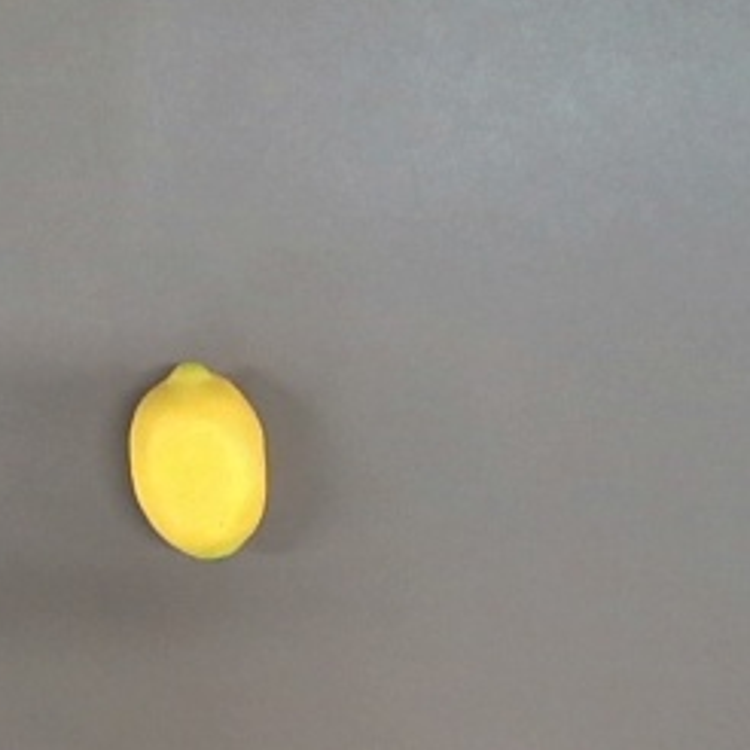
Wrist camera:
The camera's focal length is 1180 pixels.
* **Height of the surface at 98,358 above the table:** 0.0cm
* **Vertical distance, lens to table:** 56.5cm
